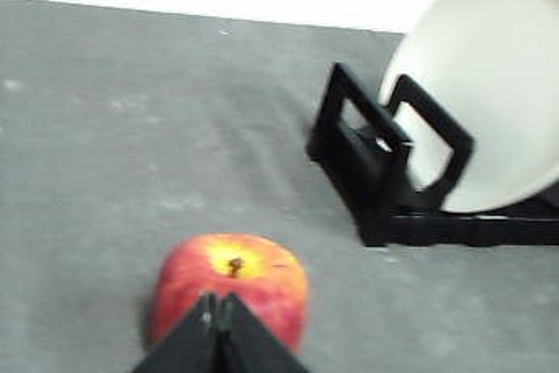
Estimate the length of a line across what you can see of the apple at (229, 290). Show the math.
Real size ~ 7.1 cm
Opposite edges: (154, 290), (310, 292)
Apparent size = sqrt((310 - 154)**2 + (292 - 290)**2) = 156 px
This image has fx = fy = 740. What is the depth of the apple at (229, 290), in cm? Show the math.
Distance = focal length * real size / apparent size = 740 * 7.1 / 156 = 33.7 cm
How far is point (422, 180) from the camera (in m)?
0.524
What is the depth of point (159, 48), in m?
0.697
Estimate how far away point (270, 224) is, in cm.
48.4
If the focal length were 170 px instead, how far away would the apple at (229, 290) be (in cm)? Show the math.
Distance = focal length * real size / apparent size = 170 * 7.1 / 156 = 7.7 cm
